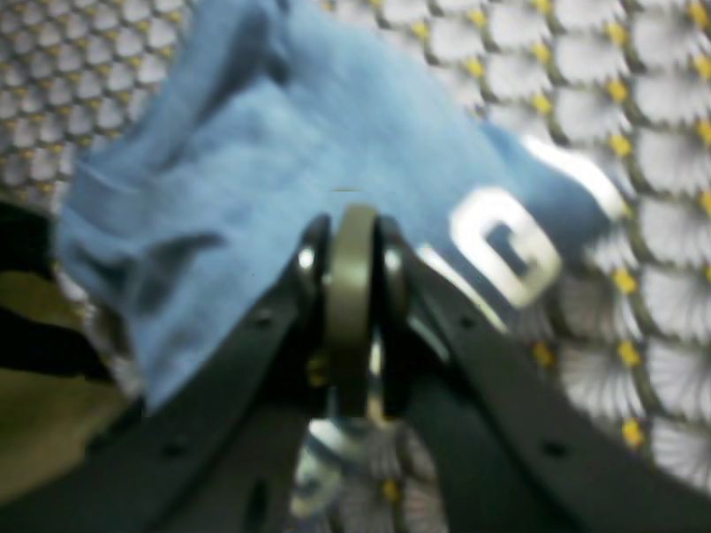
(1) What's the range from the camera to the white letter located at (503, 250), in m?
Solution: Somewhere near 0.136 meters.
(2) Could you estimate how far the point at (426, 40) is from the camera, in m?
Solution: 0.236 meters or so.
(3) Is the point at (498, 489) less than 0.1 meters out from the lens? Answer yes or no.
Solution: yes
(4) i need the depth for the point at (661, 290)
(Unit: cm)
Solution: 16.9 centimeters from the camera.
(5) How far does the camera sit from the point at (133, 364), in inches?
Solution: The point at (133, 364) sits about 10.0 inches away.
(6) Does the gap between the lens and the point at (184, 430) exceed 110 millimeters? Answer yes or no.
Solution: no
